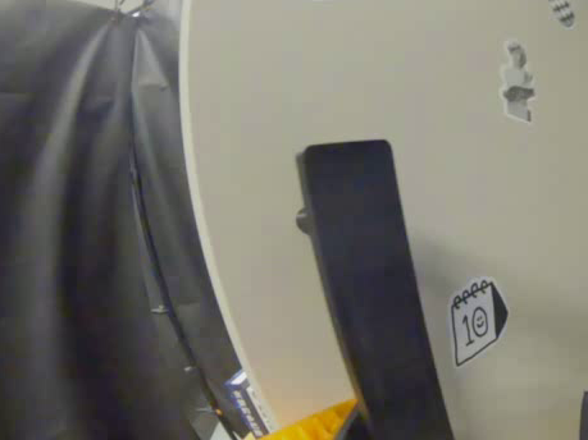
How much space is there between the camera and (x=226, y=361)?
3.457 feet

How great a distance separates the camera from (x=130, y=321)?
3.303ft

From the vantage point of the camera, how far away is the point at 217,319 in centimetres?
104.8

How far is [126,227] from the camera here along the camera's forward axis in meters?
1.035

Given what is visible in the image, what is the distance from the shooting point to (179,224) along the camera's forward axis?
105.4cm

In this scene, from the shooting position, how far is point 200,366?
42.16 inches

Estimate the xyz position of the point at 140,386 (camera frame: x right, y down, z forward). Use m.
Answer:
(-0.454, 0.466, 0.986)

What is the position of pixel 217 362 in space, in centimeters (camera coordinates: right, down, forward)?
(-23.3, 41.4, 105.9)

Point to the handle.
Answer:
(377, 315)

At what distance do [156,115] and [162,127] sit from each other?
0.043 m

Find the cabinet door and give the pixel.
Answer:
(441, 147)

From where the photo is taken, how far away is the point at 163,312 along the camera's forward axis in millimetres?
1057

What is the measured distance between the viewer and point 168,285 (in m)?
1.074

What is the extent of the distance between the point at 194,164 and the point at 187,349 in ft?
3.402
